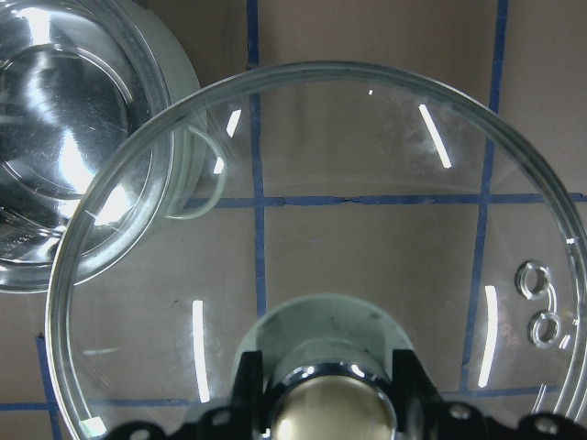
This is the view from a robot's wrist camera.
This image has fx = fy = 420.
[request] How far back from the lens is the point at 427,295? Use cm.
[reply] about 46.8 cm
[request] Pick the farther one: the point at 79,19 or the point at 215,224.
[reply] the point at 215,224
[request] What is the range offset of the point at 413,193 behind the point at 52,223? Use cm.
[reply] about 5.8 cm
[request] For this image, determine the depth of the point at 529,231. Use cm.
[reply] about 45.3 cm
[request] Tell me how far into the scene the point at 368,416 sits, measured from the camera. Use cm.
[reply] about 12.8 cm
